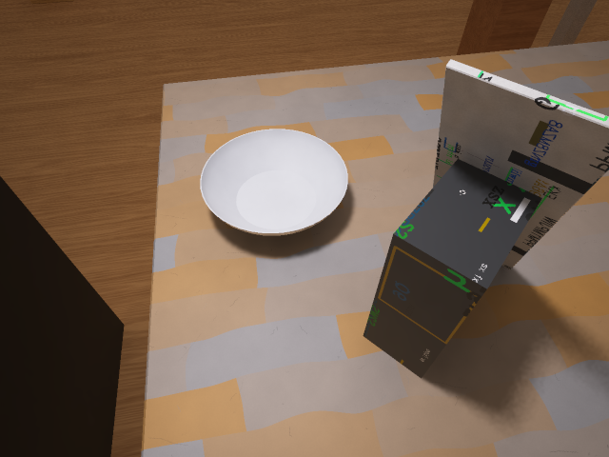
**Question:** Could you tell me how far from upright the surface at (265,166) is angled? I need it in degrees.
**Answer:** 52

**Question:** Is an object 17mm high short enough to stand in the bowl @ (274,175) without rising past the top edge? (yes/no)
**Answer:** yes

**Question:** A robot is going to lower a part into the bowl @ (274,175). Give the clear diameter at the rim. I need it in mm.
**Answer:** 134

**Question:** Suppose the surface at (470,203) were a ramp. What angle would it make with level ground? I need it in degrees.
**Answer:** 0

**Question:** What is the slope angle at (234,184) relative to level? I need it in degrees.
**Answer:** 39

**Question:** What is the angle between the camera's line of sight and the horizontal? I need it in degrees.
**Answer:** 52

